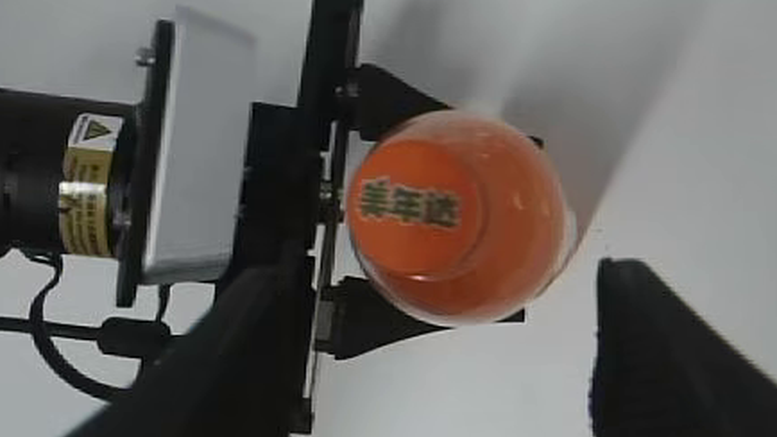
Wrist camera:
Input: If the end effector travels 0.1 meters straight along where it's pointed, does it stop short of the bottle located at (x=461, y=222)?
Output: No.
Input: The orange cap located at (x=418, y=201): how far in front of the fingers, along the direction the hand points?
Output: I'd say 6.9 centimeters.
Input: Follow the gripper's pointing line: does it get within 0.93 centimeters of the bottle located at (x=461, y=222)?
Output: No.
